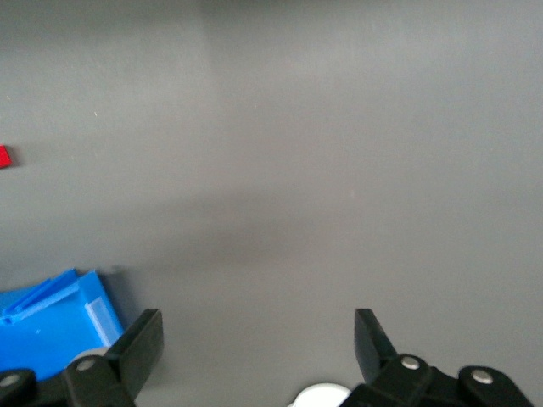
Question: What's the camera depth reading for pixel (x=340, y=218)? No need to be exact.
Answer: The depth is 23 inches.

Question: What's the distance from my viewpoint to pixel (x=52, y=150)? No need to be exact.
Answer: Close to 23 inches.

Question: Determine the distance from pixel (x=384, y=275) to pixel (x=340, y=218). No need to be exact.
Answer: Estimated: 6 inches.

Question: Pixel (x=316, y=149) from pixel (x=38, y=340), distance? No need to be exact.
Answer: Around 28 inches, point to point.

